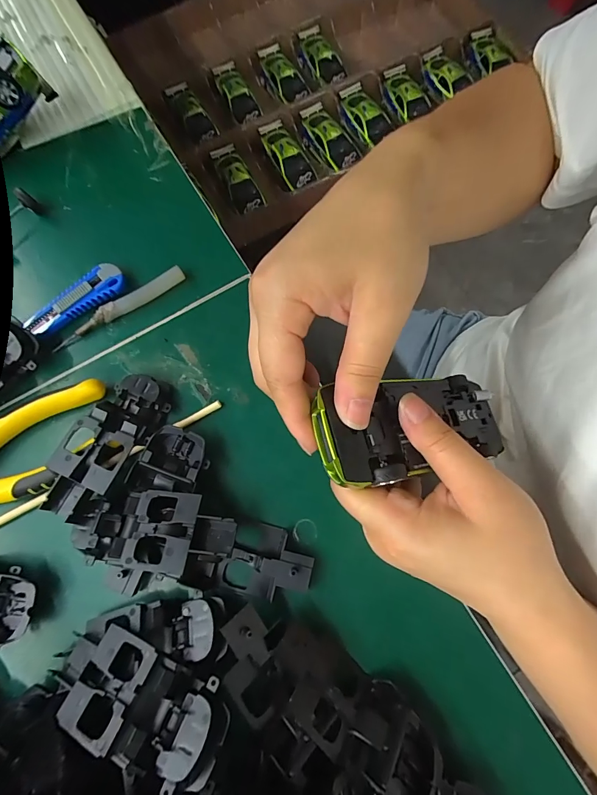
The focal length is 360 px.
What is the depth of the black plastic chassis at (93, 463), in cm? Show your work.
Edge pixels: (149, 376), (58, 513)
Actual size across the view ≈ 10.8 cm
Size in pixels = √((149 − 58)² + (513 − 376)²) = 164 px
Distance = focal length × actual size ÷ size in pixels = 360 × 10.8 ÷ 164 = 23.7 cm
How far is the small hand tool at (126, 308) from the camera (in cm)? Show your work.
Edge pixels: (56, 347), (185, 275)
Actual size across the view ≈ 10.9 cm
Size in pixels = √((185 − 56)² + (347 − 275)²) = 148 px
Distance = focal length × actual size ÷ size in pixels = 360 × 10.9 ÷ 148 = 26.5 cm
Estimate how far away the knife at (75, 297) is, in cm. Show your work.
Edge pixels: (26, 329), (122, 272)
Actual size across the view ≈ 8.4 cm
Size in pixels = √((122 − 26)² + (329 − 272)²) = 112 px
Distance = focal length × actual size ÷ size in pixels = 360 × 8.4 ÷ 112 = 27.0 cm
